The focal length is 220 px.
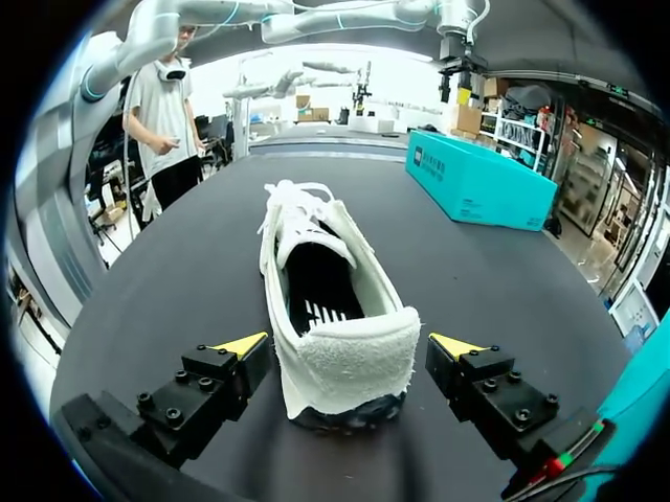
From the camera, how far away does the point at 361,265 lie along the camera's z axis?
6.31 inches

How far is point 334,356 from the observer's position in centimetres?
7.7

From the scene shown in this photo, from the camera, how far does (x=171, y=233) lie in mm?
314

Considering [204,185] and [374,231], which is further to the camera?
[204,185]

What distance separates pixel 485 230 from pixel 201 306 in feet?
1.591

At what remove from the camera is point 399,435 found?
0.121 m

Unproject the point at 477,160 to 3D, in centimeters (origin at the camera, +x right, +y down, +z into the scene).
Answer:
(23.0, -17.4, 31.7)

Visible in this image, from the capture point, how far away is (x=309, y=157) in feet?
2.498

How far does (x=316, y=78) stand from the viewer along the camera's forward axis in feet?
5.535

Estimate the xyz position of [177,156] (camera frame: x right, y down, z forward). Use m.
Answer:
(-1.008, -0.594, 0.890)

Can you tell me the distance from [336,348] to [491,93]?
5176 millimetres

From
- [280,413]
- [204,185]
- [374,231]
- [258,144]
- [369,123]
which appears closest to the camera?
[280,413]

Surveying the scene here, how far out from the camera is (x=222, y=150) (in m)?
1.875

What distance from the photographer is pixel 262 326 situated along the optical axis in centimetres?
19.3

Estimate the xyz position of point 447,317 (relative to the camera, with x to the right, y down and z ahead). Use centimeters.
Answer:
(10.5, 6.4, 21.4)

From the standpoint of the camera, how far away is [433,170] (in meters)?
0.467

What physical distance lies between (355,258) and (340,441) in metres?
0.140

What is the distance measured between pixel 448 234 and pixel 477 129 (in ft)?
8.809

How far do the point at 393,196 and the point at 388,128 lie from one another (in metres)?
1.731

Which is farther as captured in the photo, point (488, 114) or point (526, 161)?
point (488, 114)

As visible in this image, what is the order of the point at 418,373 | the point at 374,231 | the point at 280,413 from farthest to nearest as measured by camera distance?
the point at 374,231 > the point at 418,373 > the point at 280,413

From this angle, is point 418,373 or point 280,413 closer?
point 280,413

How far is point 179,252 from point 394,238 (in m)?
0.344
